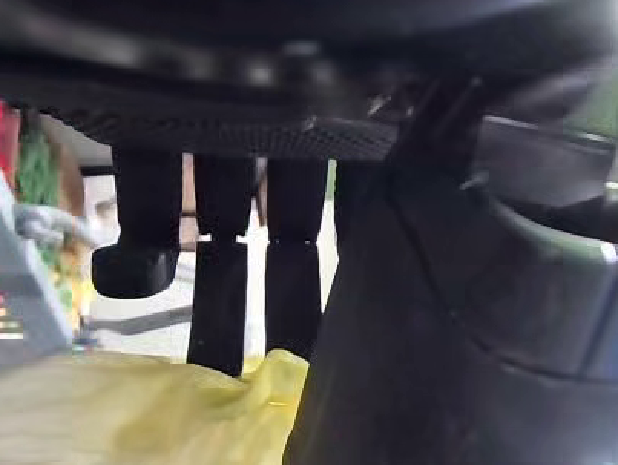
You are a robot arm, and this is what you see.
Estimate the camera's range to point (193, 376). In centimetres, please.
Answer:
Depth: 10.4 centimetres.
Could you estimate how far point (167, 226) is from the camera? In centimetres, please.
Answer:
Looks like 13.1 centimetres.
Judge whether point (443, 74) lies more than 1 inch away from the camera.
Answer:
Yes
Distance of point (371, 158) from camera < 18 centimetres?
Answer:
Yes
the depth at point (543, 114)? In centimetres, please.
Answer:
Maybe 5.0 centimetres.
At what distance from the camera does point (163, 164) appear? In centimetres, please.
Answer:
About 12.4 centimetres.
